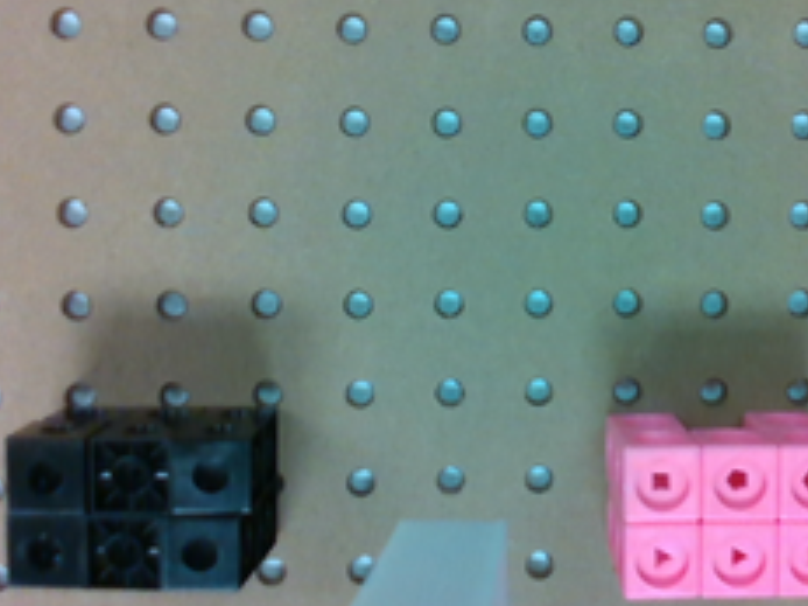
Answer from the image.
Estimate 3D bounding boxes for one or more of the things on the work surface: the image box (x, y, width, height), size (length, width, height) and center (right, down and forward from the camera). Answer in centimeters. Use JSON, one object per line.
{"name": "black plastic block", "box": [164, 410, 112, 105], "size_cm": [2.4, 2.1, 3.8], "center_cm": [-4.5, 3.9, 29.4]}
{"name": "black plastic block", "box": [164, 490, 112, 98], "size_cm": [2.2, 1.8, 3.8], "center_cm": [-4.5, 5.9, 29.6]}
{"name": "pink plastic block", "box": [609, 417, 91, 108], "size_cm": [2.1, 2.1, 4.0], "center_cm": [6.5, 4.2, 28.4]}

